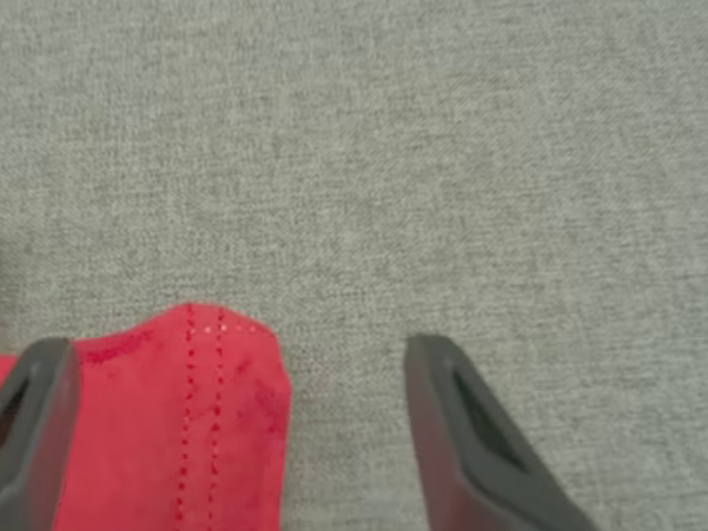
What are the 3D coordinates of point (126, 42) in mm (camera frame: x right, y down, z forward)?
(-55, -54, 195)

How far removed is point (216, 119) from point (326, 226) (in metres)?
0.038

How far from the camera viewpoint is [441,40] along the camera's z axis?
0.663 feet

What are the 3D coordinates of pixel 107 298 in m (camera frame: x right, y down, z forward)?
(-0.048, 0.006, 0.155)

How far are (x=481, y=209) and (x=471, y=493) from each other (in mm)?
95

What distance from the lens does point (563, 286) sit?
6.58 inches

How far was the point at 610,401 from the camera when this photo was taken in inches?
6.10

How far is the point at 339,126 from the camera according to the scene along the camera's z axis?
18.4 centimetres

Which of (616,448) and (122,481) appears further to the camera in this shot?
(616,448)

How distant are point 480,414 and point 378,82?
0.365 feet

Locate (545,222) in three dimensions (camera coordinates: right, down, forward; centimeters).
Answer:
(3.8, -0.8, 17.5)

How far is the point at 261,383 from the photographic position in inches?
5.46

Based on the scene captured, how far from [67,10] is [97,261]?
7.9 cm

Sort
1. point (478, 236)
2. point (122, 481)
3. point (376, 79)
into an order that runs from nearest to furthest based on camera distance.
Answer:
point (122, 481) < point (478, 236) < point (376, 79)

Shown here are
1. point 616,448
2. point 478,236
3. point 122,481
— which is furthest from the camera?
point 478,236

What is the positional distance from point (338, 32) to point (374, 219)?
0.184ft

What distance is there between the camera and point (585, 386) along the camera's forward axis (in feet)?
0.511

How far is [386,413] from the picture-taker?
149 millimetres

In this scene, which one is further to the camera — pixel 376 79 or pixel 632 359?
pixel 376 79

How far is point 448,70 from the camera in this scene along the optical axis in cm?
19.6

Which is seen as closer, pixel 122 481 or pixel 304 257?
pixel 122 481

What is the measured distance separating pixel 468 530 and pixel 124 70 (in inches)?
5.55

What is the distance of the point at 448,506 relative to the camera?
92 millimetres
